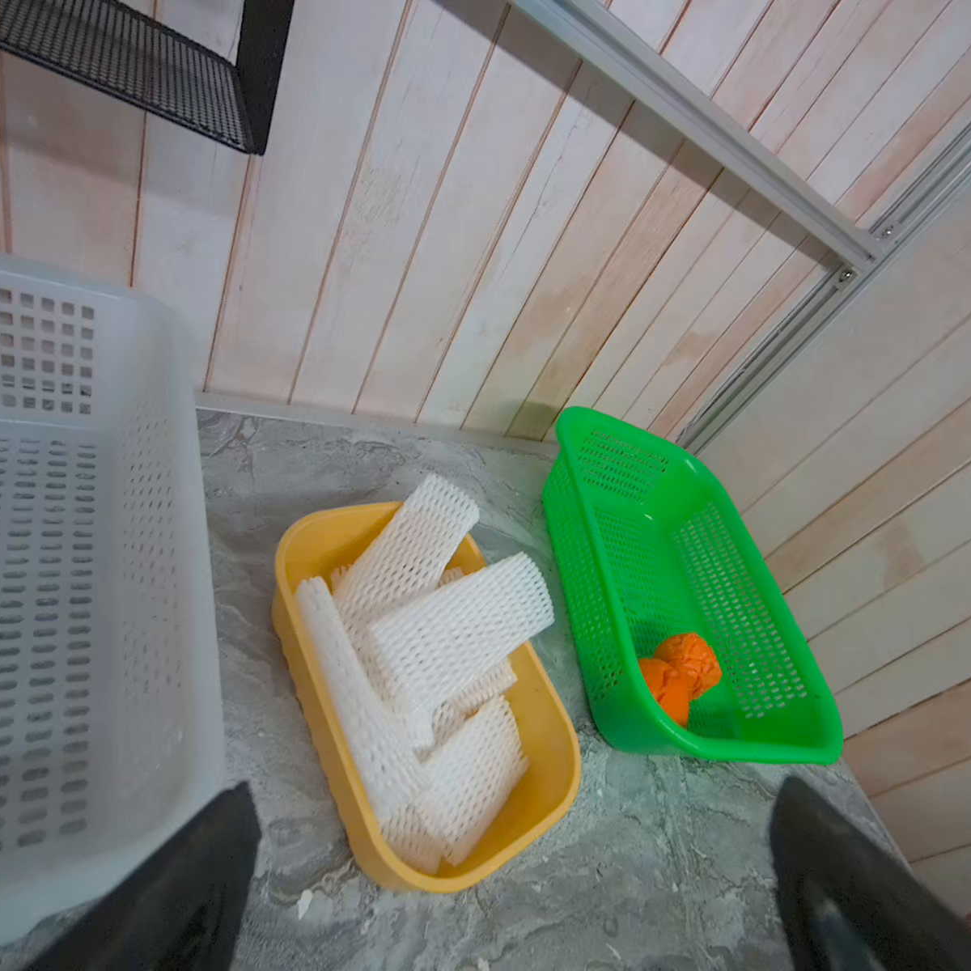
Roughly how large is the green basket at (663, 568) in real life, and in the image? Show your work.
Physical size ≈ 35.1 cm
Edges: (567, 410), (739, 760)
Size in pixels = √((739 - 567)² + (760 - 410)²) = 390 px
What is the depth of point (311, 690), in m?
0.340
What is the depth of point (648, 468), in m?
0.684
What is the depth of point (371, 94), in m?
0.395
